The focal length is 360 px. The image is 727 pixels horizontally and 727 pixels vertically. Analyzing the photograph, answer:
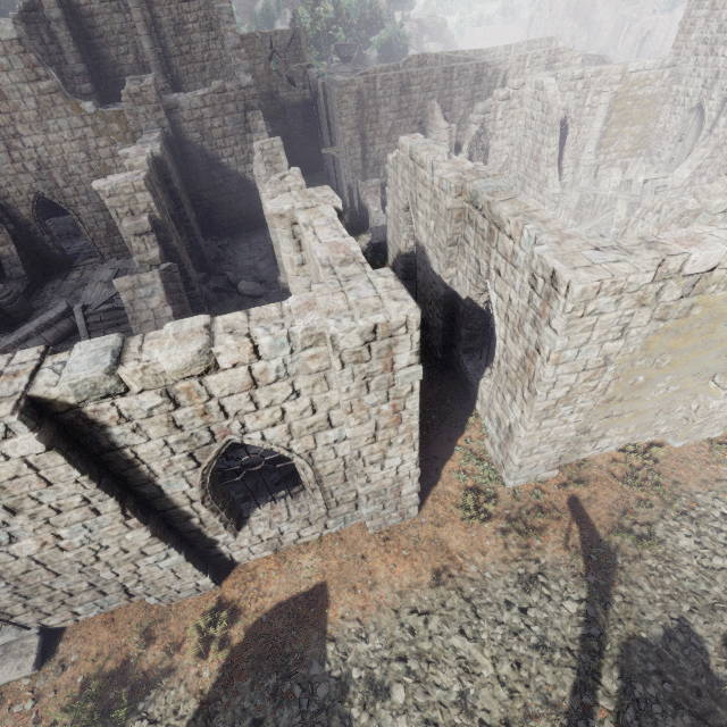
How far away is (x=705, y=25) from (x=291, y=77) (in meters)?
32.2

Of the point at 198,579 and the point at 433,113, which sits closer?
the point at 198,579

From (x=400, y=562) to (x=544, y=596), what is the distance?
3.06 meters

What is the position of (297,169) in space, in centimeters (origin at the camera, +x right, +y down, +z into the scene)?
(-242, -706, 1324)

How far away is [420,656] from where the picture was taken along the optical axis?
7.12m

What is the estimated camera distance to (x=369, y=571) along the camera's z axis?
27.5 ft

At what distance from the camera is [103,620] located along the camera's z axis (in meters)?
8.24

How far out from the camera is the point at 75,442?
16.4 ft

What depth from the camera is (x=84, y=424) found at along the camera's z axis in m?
4.91

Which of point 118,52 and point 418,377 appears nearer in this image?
point 418,377

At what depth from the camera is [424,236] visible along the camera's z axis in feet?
42.8

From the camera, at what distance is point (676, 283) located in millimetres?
6082

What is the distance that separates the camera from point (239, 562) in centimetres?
874

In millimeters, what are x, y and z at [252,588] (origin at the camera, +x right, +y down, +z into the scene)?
(-2554, 5200, 8383)

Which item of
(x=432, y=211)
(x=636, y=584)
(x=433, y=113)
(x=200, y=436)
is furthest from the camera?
(x=433, y=113)

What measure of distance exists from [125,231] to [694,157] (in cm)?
2916

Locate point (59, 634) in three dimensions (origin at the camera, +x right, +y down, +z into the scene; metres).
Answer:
(-6.79, 6.05, 8.12)

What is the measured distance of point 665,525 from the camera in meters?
8.34

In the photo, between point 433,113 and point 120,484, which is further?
point 433,113

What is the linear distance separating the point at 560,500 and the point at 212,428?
27.4 feet

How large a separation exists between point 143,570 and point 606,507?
10.3 meters

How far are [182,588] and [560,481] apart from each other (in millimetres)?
9395

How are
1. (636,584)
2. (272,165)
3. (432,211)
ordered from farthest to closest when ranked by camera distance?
(272,165)
(432,211)
(636,584)
